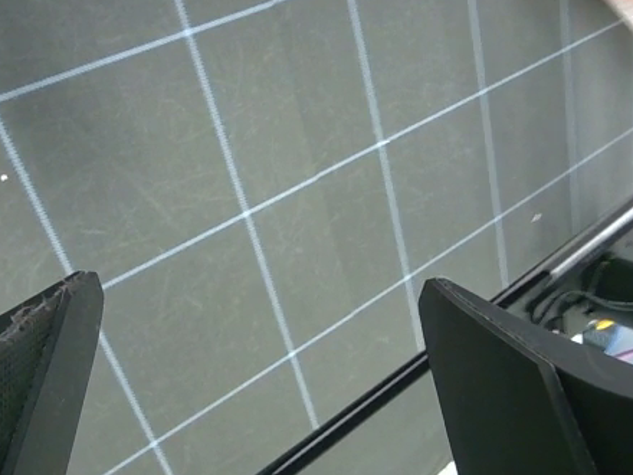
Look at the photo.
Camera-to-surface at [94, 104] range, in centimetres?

26.9 cm.

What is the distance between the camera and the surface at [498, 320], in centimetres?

10.9 cm.

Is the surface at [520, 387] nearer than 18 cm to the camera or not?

Yes.

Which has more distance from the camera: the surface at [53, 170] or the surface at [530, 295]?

The surface at [530, 295].

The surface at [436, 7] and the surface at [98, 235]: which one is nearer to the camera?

The surface at [98, 235].

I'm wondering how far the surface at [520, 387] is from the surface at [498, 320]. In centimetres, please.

1.7 cm.

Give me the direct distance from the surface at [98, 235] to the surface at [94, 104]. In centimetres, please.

6.7 cm.

